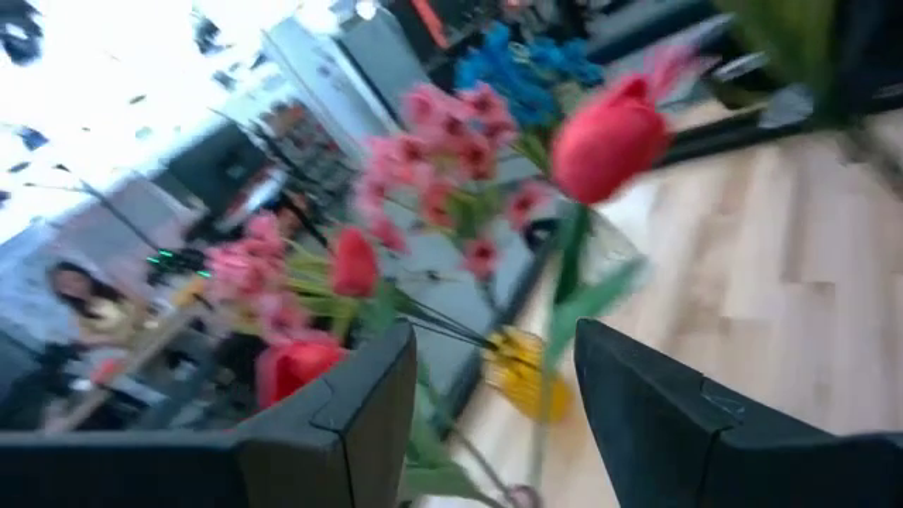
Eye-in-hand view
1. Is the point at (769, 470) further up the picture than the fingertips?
No.
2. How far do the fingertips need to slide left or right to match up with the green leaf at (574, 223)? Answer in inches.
Right by 1.4 inches.
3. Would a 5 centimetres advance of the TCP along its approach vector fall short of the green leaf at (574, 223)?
Yes.
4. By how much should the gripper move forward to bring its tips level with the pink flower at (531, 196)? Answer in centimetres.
19.2 centimetres.
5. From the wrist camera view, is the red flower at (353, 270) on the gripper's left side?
Yes.
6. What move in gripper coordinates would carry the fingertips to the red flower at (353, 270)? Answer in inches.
Left by 2.9 inches / down by 1.8 inches / forward by 6.4 inches.
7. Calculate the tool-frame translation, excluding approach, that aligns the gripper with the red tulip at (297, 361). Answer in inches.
Left by 2.4 inches / down by 1.0 inches.
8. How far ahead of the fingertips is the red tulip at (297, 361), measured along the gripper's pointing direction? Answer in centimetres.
2.7 centimetres.
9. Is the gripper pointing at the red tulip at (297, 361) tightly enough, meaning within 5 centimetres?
No.
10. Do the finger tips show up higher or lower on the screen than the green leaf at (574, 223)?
Lower.
